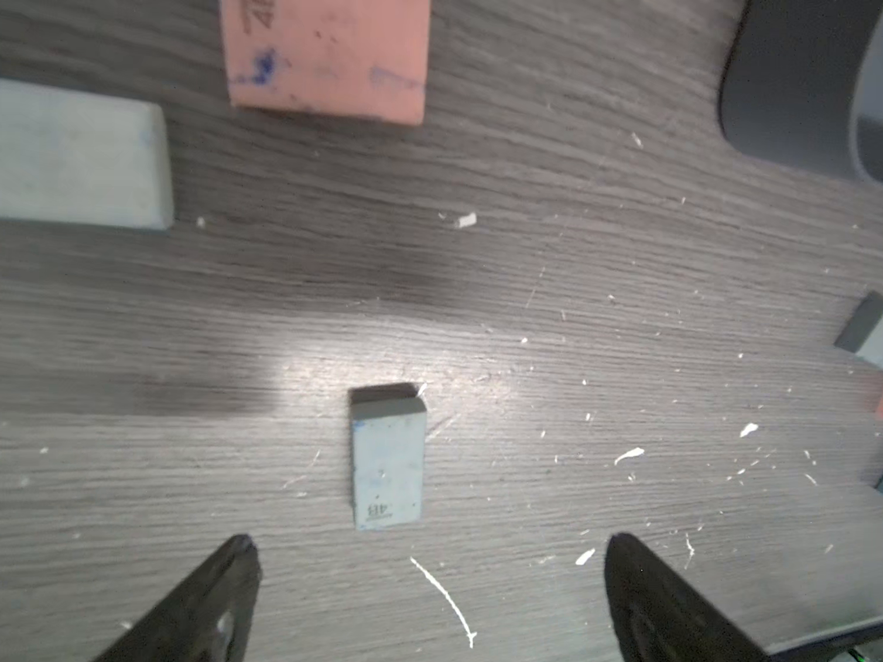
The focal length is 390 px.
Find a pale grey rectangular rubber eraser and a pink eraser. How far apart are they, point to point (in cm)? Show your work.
Pale grey rectangular rubber eraser: pixel (388, 422), depth ≈ 12.9 cm
Pink eraser: pixel (334, 57), depth ≈ 8.9 cm
Gap across the image ≈ 8.6 cm
Depth gap = 12.9 - 8.9 = 4.0 cm
Total distance = √(gap across the image² + depth gap²) = √(8.6² + 4.0²) = 9.5 cm
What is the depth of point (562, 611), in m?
0.215
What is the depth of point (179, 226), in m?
0.098
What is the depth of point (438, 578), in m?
0.175
